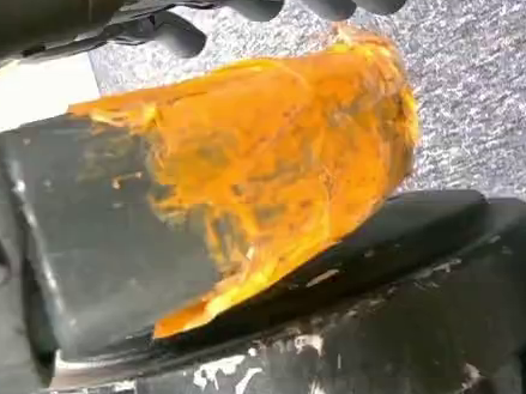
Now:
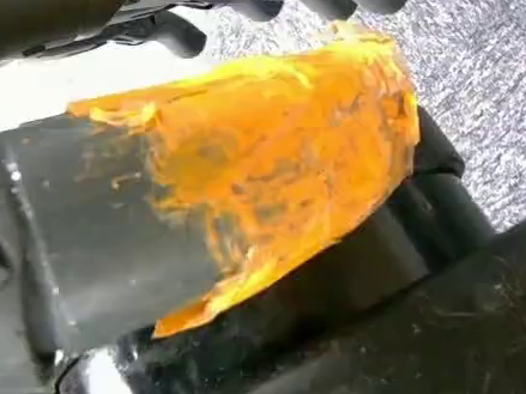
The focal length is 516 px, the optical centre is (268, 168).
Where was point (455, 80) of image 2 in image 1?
[481, 7]
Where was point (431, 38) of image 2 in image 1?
out of view
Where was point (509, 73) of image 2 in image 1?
out of view
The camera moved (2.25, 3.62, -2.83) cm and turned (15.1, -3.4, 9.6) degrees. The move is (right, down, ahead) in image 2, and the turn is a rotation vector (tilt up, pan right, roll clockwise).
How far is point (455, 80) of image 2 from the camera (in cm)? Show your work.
In image 1: (481, 7)
Lens distortion: small
Without the rotation = (481, 7) rotated by (-15.1, 3.4, -9.6) degrees = (487, 111)
Disparity in x = 487 − 455 = 32 px
Pixels from centre = 487 − 268 = 219 px
Depth = (focal length × move right − pixels from centre × move ahead) ÷ disparity = (516 × 2.25 − 219 × (-2.83)) ÷ 32 = (1161 − (-619.77)) ÷ 32 = 1780.77 ÷ 32 = 55.6 cm
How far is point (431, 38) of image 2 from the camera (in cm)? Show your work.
In image 1: out of view, so can't triangulate
Depth by eye ≈ 57.7 cm
